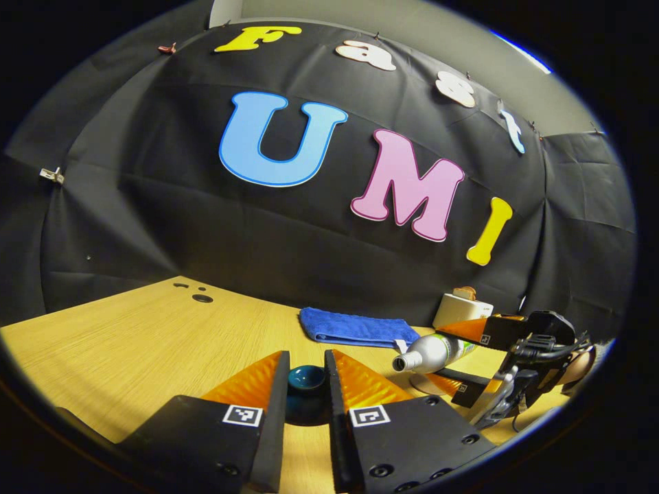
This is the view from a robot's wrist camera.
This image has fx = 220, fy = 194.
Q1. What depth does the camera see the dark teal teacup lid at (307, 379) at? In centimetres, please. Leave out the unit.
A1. 10.4

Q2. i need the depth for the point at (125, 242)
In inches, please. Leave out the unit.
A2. 18.3

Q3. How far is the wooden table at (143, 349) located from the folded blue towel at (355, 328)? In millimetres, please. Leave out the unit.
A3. 472

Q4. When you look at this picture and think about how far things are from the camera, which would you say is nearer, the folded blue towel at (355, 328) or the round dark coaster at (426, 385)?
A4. round dark coaster

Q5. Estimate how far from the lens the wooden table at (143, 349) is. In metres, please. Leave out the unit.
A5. 0.188

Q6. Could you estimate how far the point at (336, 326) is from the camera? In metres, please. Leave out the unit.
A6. 0.517

